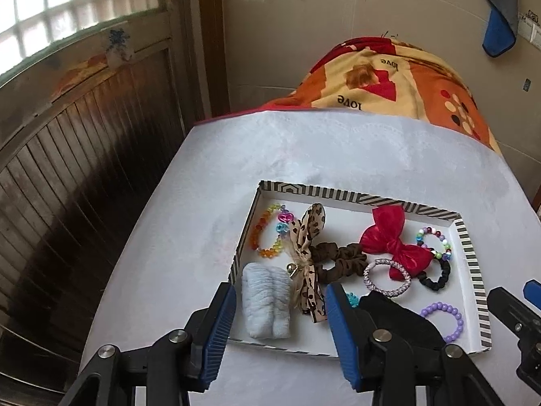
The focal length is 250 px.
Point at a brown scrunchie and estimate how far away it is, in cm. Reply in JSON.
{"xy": [349, 259], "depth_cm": 29.0}
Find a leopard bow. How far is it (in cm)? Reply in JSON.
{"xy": [302, 231], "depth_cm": 30.0}
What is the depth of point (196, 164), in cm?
42.1
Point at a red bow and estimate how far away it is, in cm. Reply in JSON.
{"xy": [379, 239], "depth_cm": 31.8}
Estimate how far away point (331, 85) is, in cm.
47.8
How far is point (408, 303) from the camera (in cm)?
27.3
